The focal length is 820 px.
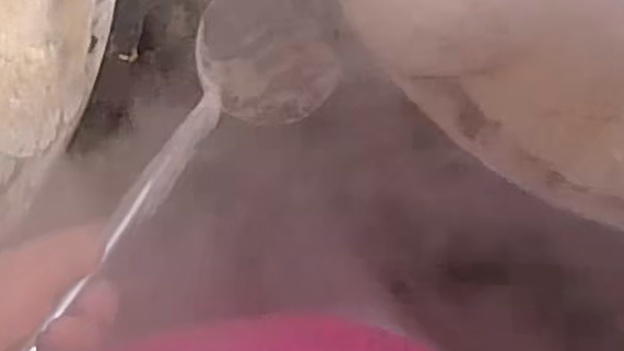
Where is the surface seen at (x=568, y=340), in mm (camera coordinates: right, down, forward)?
(322, 210, 1116)

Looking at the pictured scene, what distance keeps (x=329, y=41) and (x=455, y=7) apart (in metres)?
0.117

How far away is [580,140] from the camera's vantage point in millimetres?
551

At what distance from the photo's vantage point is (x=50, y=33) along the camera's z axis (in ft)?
1.673

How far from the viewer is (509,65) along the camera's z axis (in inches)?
21.16

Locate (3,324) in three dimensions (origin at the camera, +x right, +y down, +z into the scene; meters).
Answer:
(-0.151, 0.074, 0.386)

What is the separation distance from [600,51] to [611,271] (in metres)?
0.619

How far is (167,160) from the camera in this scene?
1.649 ft

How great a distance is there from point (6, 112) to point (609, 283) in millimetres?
832

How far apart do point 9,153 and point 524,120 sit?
33.1 cm

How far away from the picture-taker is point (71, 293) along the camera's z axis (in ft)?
1.361

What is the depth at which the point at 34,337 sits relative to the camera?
395mm

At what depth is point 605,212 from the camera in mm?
559

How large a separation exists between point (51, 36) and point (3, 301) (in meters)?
0.197

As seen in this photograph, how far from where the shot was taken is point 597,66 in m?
0.542

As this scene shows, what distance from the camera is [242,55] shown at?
59.2 cm

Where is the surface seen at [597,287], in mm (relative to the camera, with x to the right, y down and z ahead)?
(351, 139, 1101)
